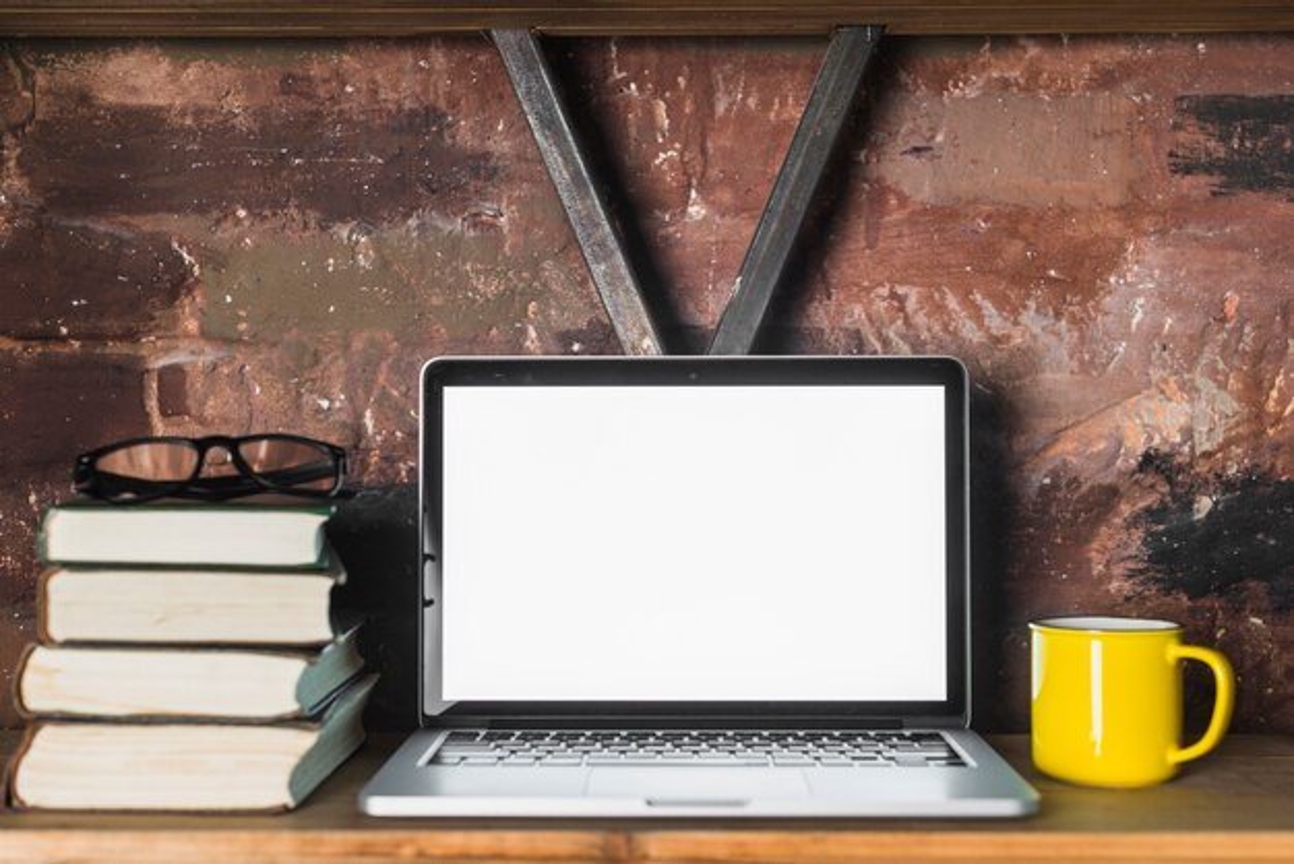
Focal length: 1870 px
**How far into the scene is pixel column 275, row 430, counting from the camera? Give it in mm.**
1101 millimetres

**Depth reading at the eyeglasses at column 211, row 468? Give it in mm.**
1091 millimetres

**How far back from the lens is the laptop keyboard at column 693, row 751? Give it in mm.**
970 millimetres

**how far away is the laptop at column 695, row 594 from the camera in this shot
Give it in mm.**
1027 millimetres

